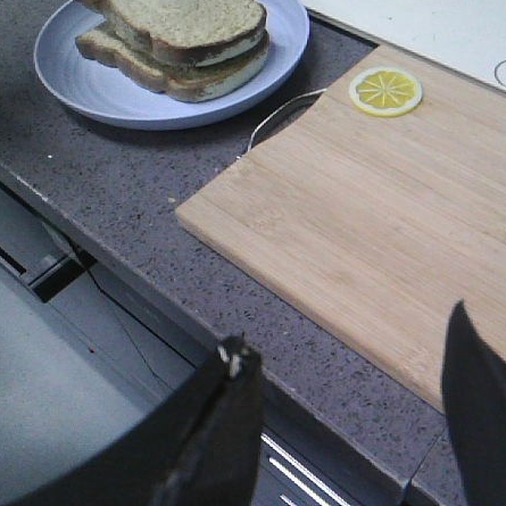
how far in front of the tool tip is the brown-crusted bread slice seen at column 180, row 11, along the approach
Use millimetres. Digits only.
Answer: 372
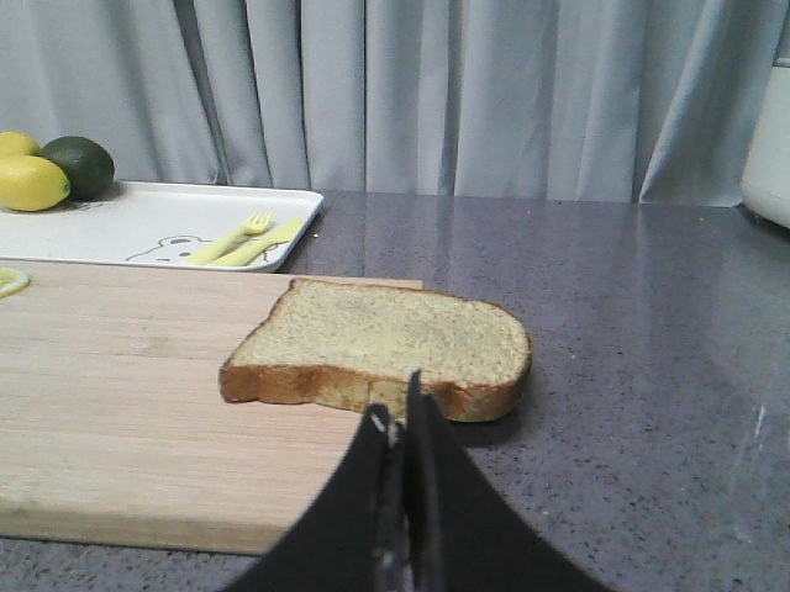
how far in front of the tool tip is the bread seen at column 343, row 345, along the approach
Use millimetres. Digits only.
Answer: 170
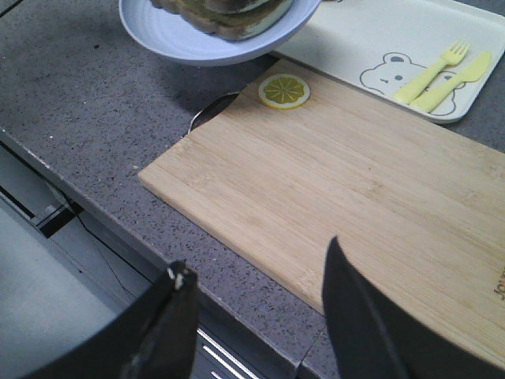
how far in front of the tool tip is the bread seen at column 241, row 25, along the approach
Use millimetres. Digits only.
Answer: 341
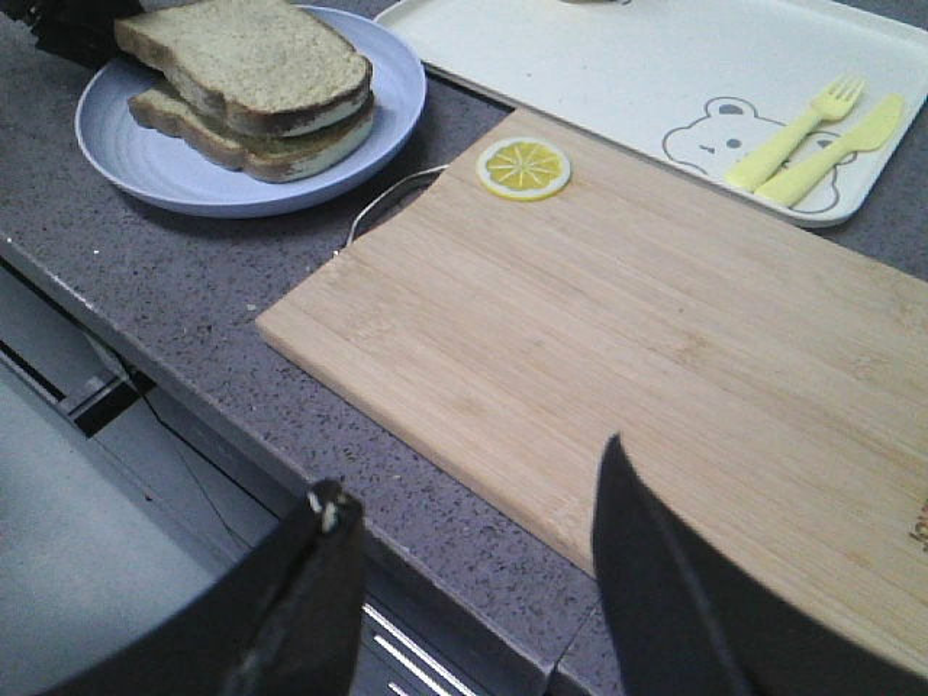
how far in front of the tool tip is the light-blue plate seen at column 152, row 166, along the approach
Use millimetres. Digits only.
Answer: 374
